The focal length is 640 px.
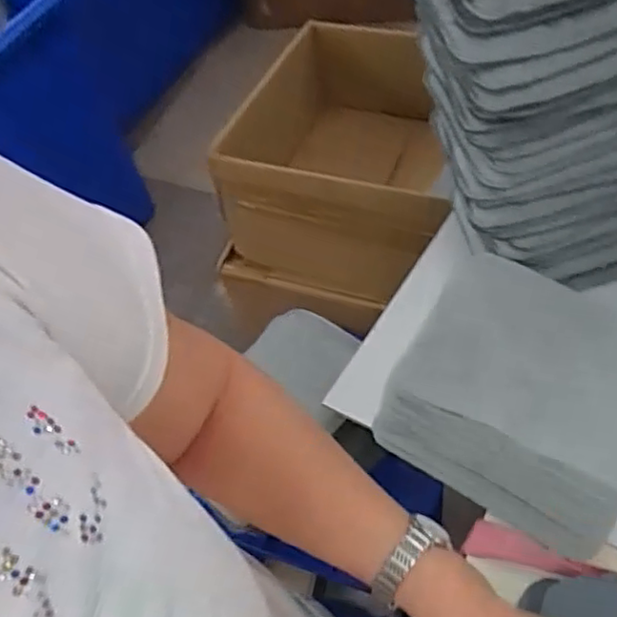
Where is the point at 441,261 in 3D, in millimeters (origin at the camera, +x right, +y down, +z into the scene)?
(140, -44, 641)

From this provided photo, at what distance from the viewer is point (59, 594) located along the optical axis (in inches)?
6.44

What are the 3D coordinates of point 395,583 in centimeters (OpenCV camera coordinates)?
(4.5, 14.0, 30.3)

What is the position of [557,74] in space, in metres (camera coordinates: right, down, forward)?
(0.173, -0.156, 0.434)

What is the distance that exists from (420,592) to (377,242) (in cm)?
64.3

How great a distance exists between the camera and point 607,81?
1.454ft

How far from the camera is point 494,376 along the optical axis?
1.740 ft

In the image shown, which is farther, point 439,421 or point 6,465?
point 439,421

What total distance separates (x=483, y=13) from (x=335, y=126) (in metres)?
0.929

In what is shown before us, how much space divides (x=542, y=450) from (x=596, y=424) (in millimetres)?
51

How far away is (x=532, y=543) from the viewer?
0.486 metres

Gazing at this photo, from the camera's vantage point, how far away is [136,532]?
18.8 centimetres

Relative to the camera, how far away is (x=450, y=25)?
44.3 centimetres

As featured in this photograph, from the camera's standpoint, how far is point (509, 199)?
1.744 ft

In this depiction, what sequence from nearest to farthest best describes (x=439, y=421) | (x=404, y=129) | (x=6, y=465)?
(x=6, y=465) → (x=439, y=421) → (x=404, y=129)

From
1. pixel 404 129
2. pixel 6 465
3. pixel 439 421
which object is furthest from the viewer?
pixel 404 129

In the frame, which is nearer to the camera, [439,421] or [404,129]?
[439,421]

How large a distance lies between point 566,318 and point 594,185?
0.114 metres

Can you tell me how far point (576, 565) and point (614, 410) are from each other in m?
0.132

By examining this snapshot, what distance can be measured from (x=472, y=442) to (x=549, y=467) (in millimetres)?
68

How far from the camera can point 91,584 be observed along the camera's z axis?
169mm

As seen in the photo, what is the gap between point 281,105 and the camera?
1366mm
